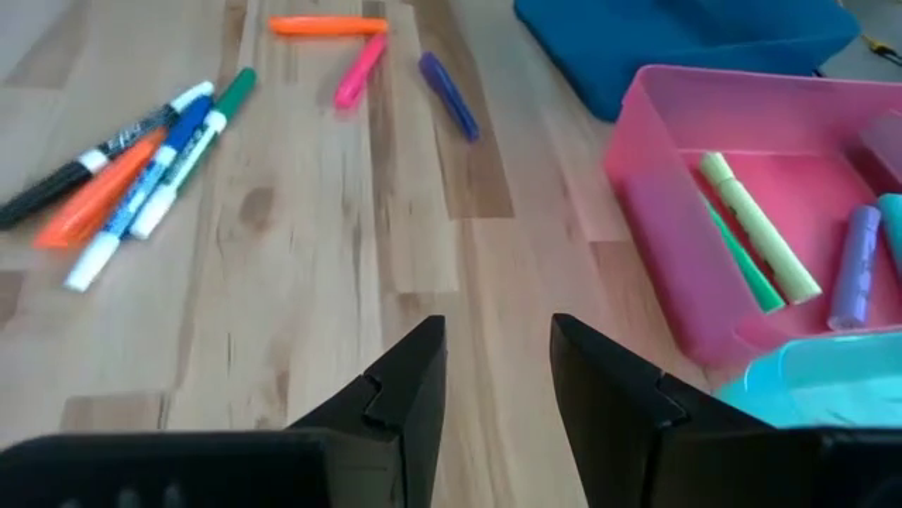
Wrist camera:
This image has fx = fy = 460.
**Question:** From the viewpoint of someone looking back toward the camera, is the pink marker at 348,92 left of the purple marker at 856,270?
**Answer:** no

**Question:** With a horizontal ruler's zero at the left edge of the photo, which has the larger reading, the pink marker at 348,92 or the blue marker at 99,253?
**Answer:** the pink marker

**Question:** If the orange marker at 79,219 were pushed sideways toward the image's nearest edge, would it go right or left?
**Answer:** left

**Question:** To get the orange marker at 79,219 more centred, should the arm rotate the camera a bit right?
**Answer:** no

